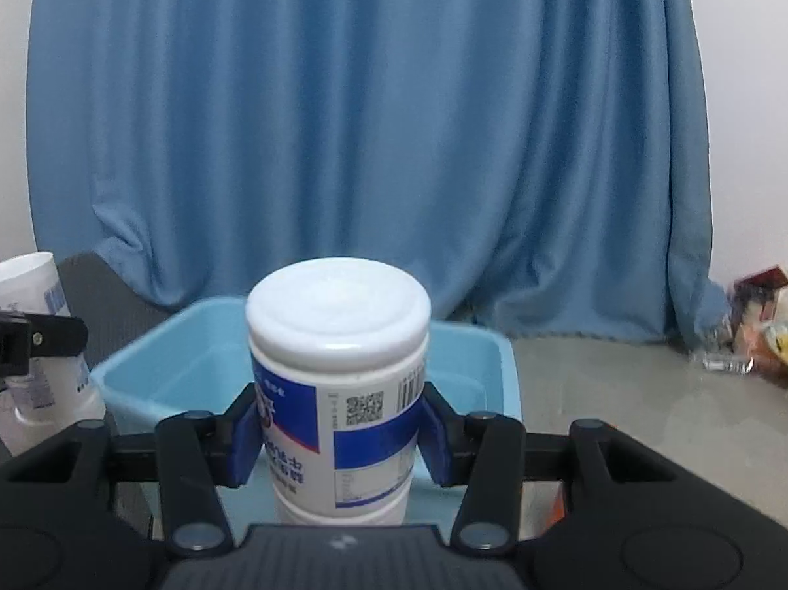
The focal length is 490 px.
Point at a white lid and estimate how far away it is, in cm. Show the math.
Location: (338, 315)
Edge pixels: (246, 315), (429, 315)
Apparent span = 429 - 246 = 183 px
Actual span ≈ 4.0 cm
Distance from the camera = focal length * actual span / apparent span = 490 * 4.0 / 183 = 10.7 cm
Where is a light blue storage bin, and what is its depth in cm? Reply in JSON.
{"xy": [192, 363], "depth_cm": 47.4}
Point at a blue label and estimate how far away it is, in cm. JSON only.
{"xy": [356, 449], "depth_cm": 10.7}
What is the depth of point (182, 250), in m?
0.992
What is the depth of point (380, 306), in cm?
10.7
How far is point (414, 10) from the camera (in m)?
0.781
